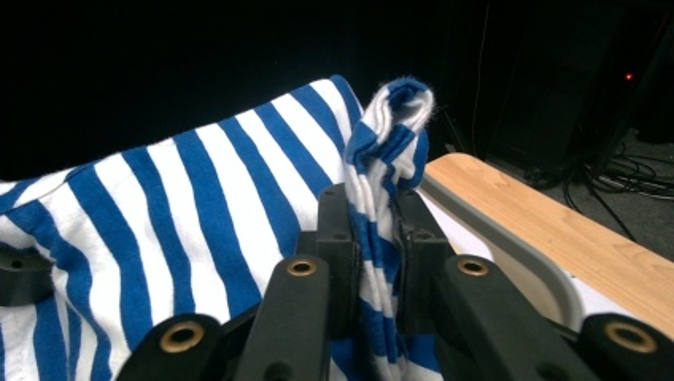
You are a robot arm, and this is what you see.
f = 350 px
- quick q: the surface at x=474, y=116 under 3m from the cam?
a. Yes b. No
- a.
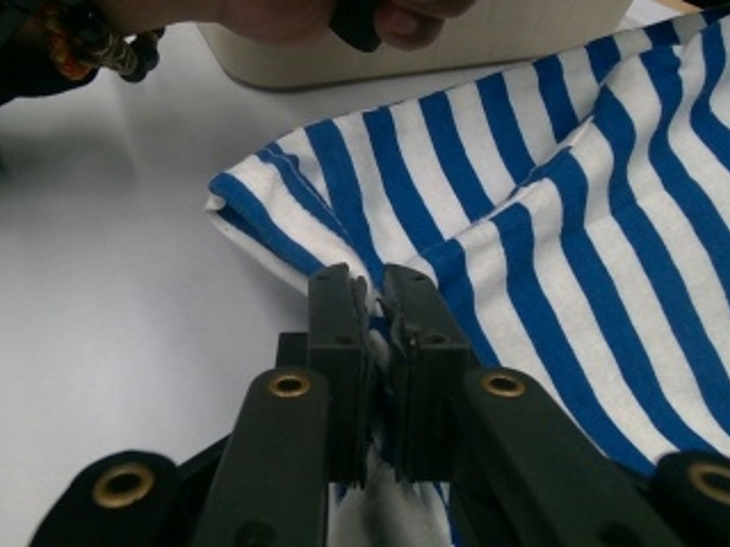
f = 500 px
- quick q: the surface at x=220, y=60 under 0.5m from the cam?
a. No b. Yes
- b.
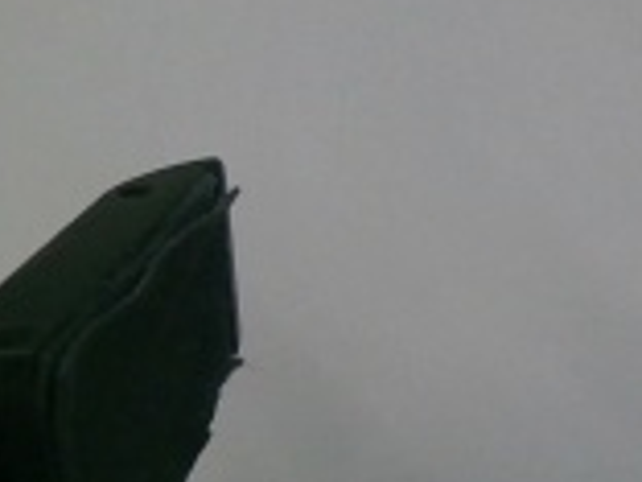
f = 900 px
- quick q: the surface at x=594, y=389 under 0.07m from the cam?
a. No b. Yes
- a.
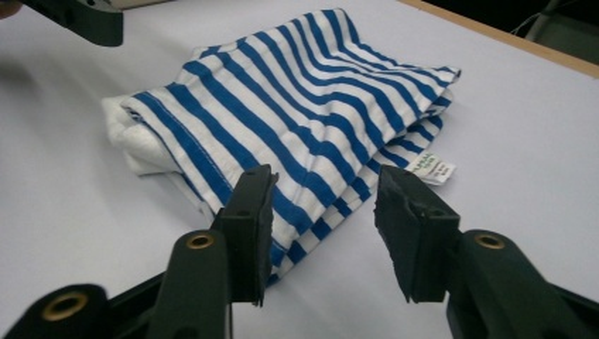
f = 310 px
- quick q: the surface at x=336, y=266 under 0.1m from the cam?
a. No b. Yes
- a.
